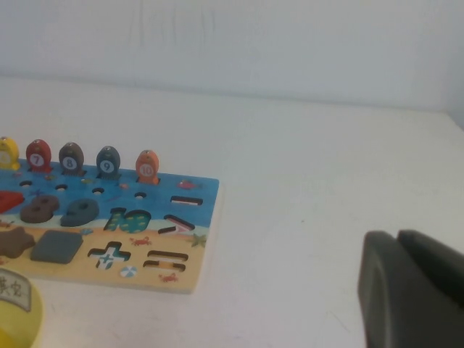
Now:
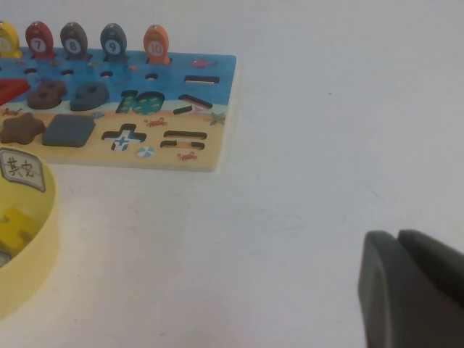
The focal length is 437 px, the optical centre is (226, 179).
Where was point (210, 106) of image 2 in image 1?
[193, 227]
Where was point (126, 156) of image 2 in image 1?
[109, 274]
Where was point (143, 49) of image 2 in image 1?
[134, 169]
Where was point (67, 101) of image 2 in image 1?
[59, 216]
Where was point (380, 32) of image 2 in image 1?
[348, 165]
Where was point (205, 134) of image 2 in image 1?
[186, 255]
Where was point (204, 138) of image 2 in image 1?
[186, 260]
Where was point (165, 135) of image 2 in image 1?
[149, 255]
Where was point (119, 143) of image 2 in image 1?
[104, 261]
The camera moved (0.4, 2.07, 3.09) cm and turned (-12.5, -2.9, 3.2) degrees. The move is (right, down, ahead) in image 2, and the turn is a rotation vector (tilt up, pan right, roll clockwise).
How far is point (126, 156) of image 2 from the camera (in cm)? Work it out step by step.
Same point in image 1: (109, 274)
Lens distortion: small
Corrected for the turn = (109, 274) rotated by (12.5, 2.9, -3.2) degrees = (138, 182)
Shift in y = 182 - 156 = 26 px
Pixels from centre = 182 - 179 = 3 px
Depth = (focal length × move down - pixels from centre × move ahead) / shift = (437 × 2.07 - 3 × 3.09) / 26 = (904.59 - 9.27) / 26 = 895.32 / 26 = 34.4 cm
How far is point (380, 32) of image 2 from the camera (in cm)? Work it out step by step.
Same point in image 1: (348, 165)
Lens distortion: small
Corrected for the turn = (348, 165) rotated by (12.5, 2.9, -3.2) degrees = (373, 58)
Shift in y = 58 - 32 = 26 px
Pixels from centre = 58 - 179 = -121 px
Depth = (focal length × move down - pixels from centre × move ahead) / shift = (437 × 2.07 - (-121) × 3.09) / 26 = (904.59 - (-373.89)) / 26 = 1278.48 / 26 = 49.2 cm
